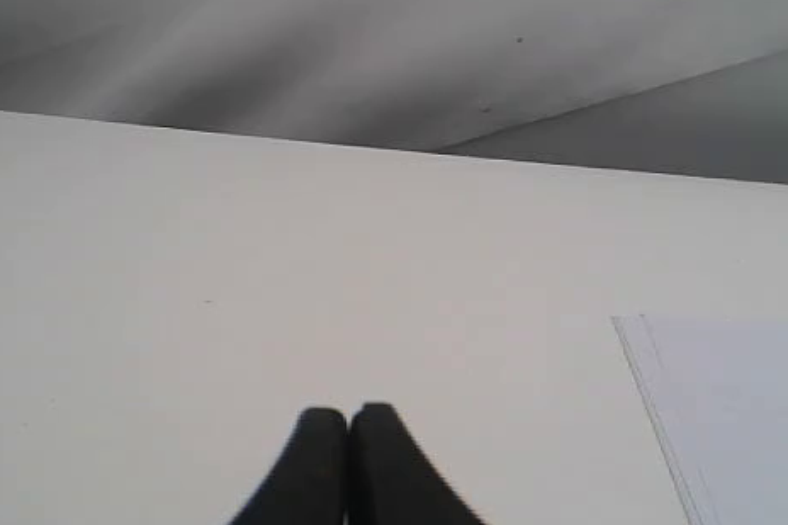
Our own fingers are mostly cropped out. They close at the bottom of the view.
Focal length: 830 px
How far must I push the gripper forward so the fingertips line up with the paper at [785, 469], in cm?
23.2cm
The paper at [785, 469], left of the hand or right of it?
Right
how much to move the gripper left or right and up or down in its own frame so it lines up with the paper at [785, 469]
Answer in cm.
20.3cm right and 14.7cm down
